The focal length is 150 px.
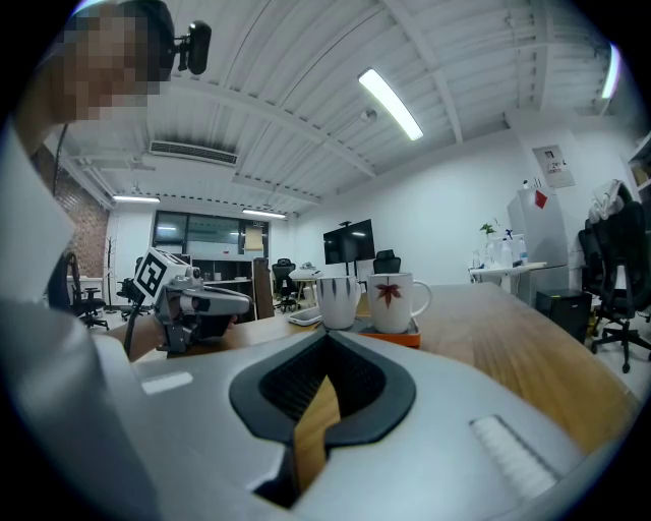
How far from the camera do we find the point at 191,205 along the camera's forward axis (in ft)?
10.72

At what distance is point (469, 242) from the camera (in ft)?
5.67

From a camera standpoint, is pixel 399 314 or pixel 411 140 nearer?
pixel 399 314

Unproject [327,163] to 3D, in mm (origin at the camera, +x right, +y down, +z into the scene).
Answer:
(-38, -1851, 2762)

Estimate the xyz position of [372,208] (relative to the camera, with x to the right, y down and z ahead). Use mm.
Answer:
(892, -993, 2979)

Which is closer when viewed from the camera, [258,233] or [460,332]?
[460,332]

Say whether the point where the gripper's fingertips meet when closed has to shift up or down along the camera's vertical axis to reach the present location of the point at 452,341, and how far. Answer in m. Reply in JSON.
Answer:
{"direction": "down", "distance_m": 0.080}

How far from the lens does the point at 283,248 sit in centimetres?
473.9

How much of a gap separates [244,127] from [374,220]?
9.035ft

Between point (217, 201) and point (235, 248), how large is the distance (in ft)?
4.87

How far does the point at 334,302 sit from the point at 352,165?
323.7cm

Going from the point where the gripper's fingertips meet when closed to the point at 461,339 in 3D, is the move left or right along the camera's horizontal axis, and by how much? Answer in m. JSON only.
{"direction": "right", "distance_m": 0.219}

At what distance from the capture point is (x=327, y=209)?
3985mm

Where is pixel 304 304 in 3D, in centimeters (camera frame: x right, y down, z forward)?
(-57.6, 113.7, 351.9)

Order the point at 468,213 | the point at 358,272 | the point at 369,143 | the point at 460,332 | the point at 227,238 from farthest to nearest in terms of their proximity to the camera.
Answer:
the point at 227,238, the point at 358,272, the point at 369,143, the point at 468,213, the point at 460,332

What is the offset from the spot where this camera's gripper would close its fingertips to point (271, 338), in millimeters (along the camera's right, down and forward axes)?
(-107, 108, 165)

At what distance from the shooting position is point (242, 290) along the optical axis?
2.00 meters

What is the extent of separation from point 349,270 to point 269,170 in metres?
2.71

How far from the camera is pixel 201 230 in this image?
11.951 feet

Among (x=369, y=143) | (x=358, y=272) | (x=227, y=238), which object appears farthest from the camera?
(x=227, y=238)

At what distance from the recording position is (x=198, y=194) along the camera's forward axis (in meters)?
3.15

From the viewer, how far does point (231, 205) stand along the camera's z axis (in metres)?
4.00

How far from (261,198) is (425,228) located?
13.196ft

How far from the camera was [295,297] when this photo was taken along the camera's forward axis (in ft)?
11.69

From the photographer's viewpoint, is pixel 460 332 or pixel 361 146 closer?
pixel 460 332

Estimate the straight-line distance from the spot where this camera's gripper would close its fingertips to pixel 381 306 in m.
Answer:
0.15

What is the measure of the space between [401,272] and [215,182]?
4.33 m
